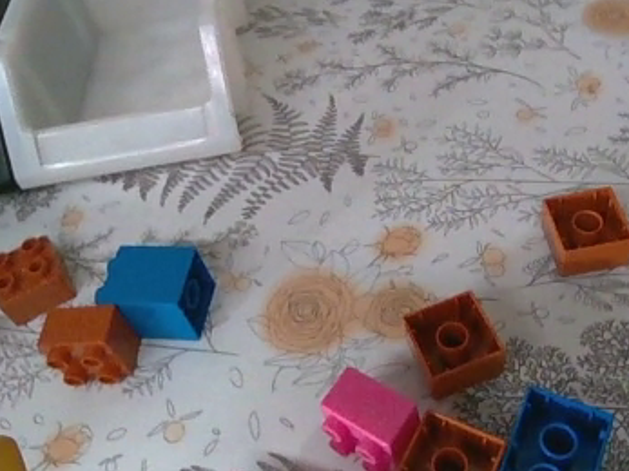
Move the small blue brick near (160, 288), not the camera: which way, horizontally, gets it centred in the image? Right.
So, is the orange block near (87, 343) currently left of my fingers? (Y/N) Y.
